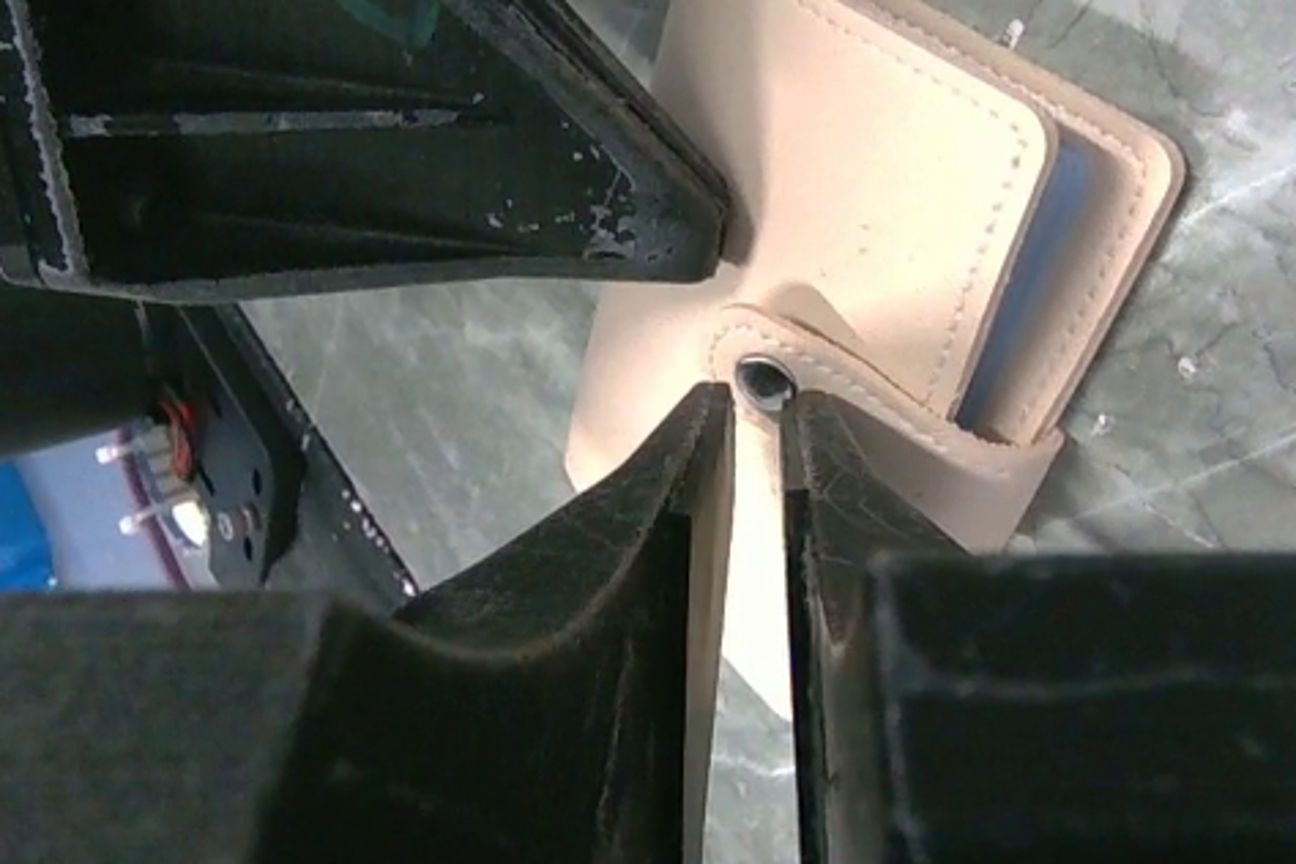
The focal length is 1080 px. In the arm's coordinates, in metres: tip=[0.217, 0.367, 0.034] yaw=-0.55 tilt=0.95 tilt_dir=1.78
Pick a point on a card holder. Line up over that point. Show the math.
Card holder: at (947, 217)
Where the gripper would land: (885, 359)
Gap right in the image: about 0.023 m
Gap up in the image: about 0.028 m
Image right, in the arm's axes = (cos(yaw), sin(yaw)) = (cos(-0.55), sin(-0.55)) = (0.853, -0.523)
Image up, in the arm's axes = (-sin(yaw), cos(yaw)) = (0.523, 0.853)
Move = gap right * image right + gap up * image up = 0.023 * (0.853, -0.523) + 0.028 * (0.523, 0.853) = (0.034, 0.012) m
Goal = tip + move = (0.217, 0.367) + (0.034, 0.012) = (0.251, 0.379) m
Length of the move = sqrt(0.034^2 + 0.012^2) = 0.036 m
Lined up already (within 0.02 m)? 0.036 >= 0.02, so no
